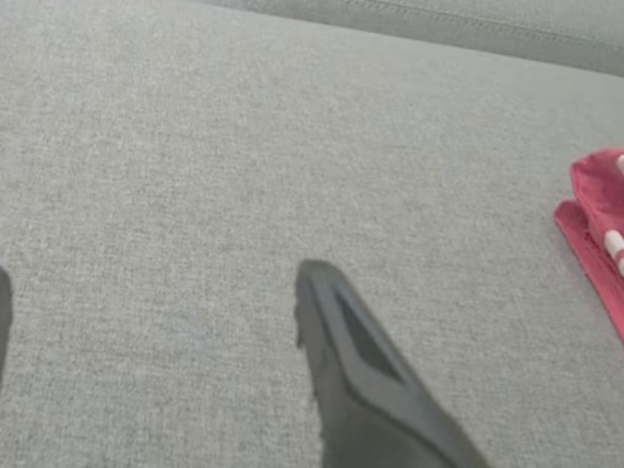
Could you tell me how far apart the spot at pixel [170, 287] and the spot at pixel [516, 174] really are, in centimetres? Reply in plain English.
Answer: The direct distance between the spot at pixel [170, 287] and the spot at pixel [516, 174] works out to 18.6 cm.
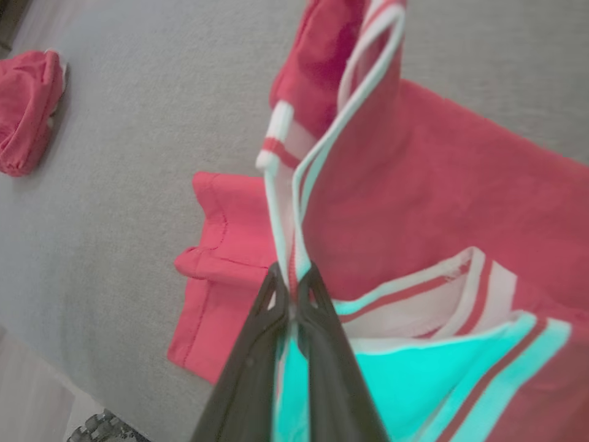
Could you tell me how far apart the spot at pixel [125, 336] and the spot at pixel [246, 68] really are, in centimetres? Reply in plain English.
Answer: The direct distance between the spot at pixel [125, 336] and the spot at pixel [246, 68] works out to 26.3 cm.
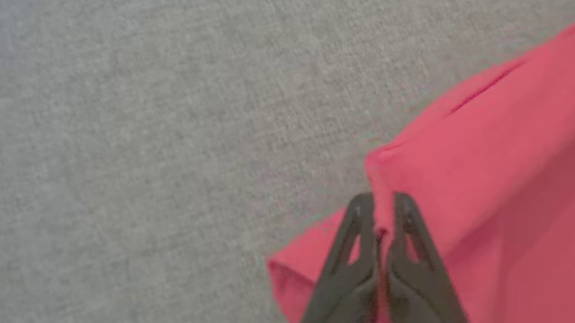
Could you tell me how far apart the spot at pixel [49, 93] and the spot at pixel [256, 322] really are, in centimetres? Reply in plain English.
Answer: The direct distance between the spot at pixel [49, 93] and the spot at pixel [256, 322] works out to 10.6 cm.
